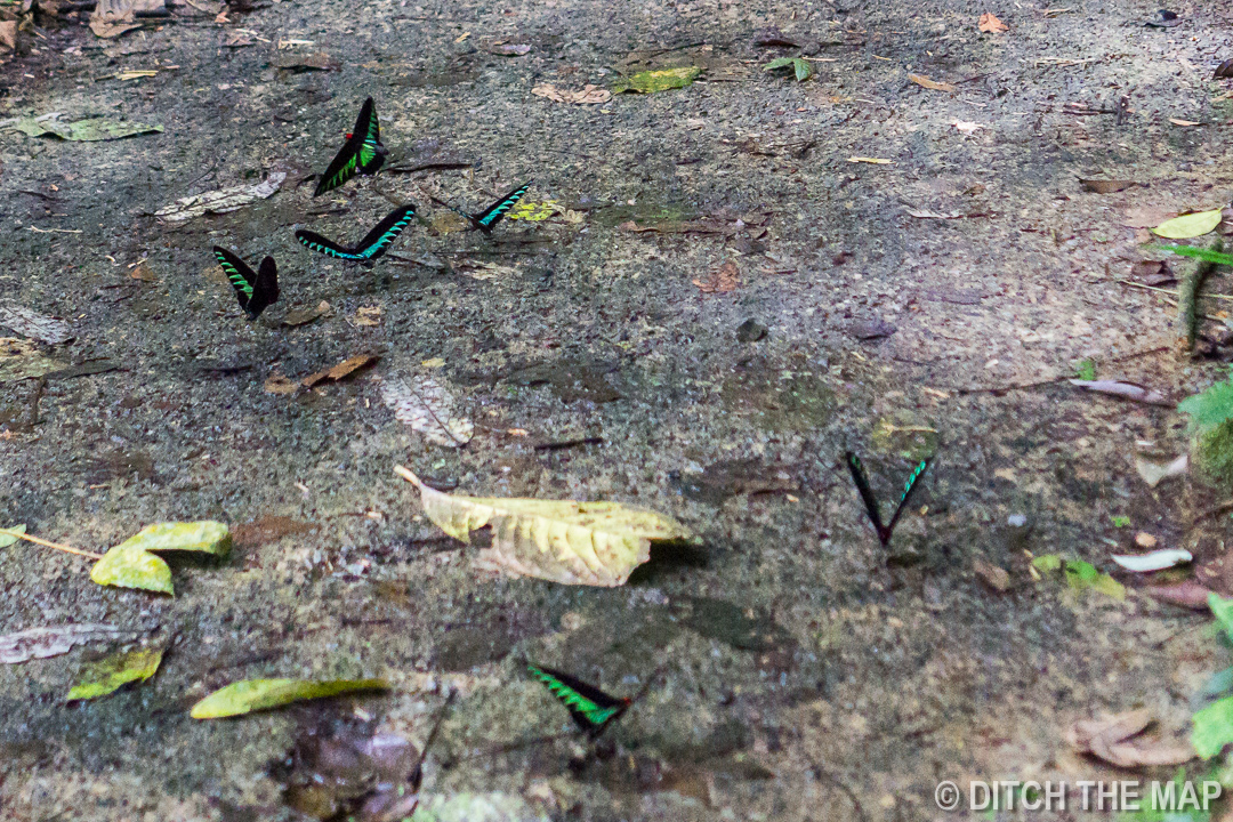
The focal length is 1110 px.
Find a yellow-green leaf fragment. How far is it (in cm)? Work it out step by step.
Pixel: (554, 536)
Edges: (426, 513), (684, 538)
Apparent size = √((684 - 426)² + (538 - 513)²) = 259 px
Actual size ≈ 22.2 cm
Depth = focal length × actual size / apparent size = 1110 × 22.2 / 259 = 95.1 cm
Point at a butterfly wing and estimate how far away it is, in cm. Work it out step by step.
Pixel: (581, 699)
Edges: (526, 666), (613, 719)
Apparent size = √((613 - 526)² + (719 - 666)²) = 102 px
Actual size ≈ 7.5 cm
Depth = focal length × actual size / apparent size = 1110 × 7.5 / 102 = 81.6 cm
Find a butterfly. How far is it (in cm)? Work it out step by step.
Pixel: (369, 241)
Edges: (308, 249), (414, 215)
Apparent size = √((414 - 308)² + (249 - 215)²) = 111 px
Actual size ≈ 12.3 cm
Depth = focal length × actual size / apparent size = 1110 × 12.3 / 111 = 123.0 cm
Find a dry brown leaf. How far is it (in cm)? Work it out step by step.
Pixel: (573, 96)
Edges: (532, 91), (611, 96)
Apparent size = √((611 - 532)² + (96 - 91)²) = 79 px
Actual size ≈ 12.6 cm
Depth = focal length × actual size / apparent size = 1110 × 12.6 / 79 = 177.0 cm
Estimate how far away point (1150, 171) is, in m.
1.426
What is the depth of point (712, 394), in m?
1.114
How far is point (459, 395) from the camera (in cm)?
113.0
